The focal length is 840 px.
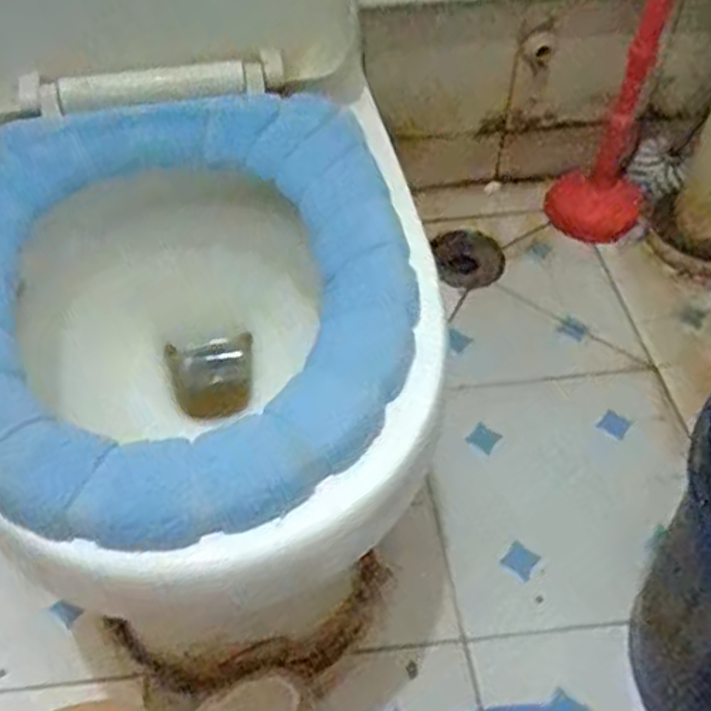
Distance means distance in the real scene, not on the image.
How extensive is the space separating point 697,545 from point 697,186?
599 mm

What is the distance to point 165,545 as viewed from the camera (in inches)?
17.16

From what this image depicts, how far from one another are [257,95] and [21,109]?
0.612 ft

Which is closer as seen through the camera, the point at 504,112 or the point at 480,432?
the point at 480,432

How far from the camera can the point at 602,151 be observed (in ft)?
3.717

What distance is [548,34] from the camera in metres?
1.028

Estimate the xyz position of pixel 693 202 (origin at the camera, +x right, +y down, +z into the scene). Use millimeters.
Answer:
(429, -196, 1095)

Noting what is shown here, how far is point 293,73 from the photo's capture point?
0.676 meters

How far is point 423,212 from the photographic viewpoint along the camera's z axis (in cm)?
117.6

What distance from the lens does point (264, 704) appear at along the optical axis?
709mm

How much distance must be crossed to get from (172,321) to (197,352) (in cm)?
4.8

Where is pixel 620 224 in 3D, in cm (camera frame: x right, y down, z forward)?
(35.5, -17.6, 114.8)

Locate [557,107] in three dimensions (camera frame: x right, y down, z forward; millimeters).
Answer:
(264, -326, 1112)

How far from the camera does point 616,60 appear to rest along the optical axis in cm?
107.0

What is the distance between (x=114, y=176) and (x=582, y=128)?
705 millimetres

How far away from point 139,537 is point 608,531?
1.909ft

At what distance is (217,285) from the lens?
30.27 inches

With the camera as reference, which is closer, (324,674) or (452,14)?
(324,674)

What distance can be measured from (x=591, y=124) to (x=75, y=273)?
2.473ft

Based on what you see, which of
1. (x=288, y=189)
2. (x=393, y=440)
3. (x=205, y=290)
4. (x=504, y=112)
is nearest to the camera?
(x=393, y=440)

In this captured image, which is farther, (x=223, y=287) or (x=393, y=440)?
(x=223, y=287)

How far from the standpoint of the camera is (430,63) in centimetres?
102.9

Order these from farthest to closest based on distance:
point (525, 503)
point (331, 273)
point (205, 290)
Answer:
point (525, 503) → point (205, 290) → point (331, 273)
